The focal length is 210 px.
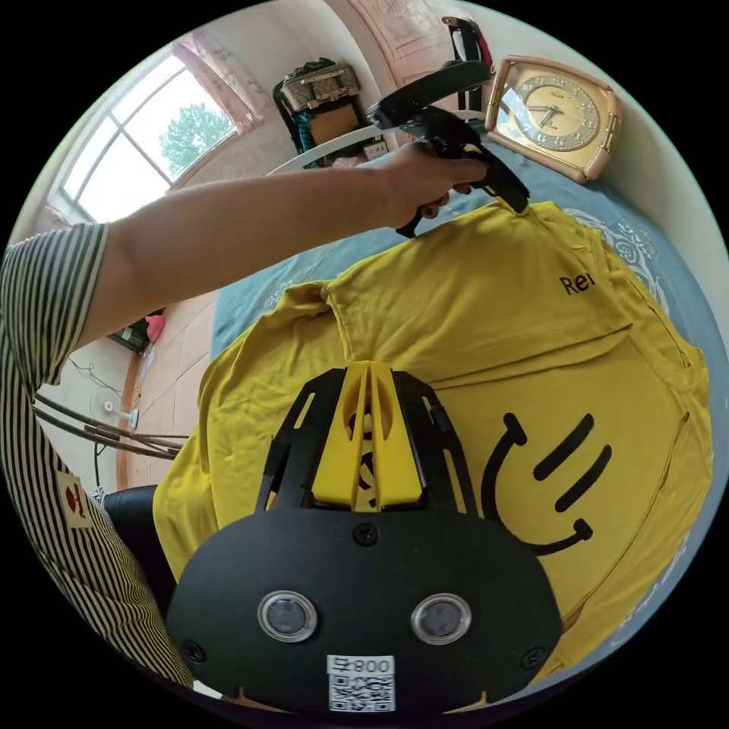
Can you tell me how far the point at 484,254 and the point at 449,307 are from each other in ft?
0.294

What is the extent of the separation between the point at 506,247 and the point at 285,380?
0.983ft

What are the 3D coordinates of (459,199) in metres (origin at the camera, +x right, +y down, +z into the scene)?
(0.155, -0.285, 0.266)

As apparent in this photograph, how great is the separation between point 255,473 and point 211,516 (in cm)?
12.4

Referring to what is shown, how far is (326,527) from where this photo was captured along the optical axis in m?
0.045

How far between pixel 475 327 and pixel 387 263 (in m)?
0.125

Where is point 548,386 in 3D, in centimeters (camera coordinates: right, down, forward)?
(15.5, 1.4, 14.2)

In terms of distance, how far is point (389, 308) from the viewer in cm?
20.9

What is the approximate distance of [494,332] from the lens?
0.556 feet

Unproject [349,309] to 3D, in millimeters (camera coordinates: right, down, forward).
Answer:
(-19, -65, 222)

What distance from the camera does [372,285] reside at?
0.225 metres

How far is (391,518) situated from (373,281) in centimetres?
22.6

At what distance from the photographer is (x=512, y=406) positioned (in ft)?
0.486

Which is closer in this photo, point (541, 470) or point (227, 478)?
point (541, 470)

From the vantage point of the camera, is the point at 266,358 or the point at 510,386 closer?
the point at 510,386

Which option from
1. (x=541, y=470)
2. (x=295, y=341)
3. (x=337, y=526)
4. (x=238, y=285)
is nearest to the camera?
(x=337, y=526)

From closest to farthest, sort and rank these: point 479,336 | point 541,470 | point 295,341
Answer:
point 541,470
point 479,336
point 295,341

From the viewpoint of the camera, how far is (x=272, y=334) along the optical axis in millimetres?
252

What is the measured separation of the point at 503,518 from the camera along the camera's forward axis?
4.74 inches

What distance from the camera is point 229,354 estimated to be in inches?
10.24

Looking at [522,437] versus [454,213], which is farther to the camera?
[454,213]

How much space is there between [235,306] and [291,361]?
0.215m

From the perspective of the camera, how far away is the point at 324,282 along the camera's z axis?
239 millimetres
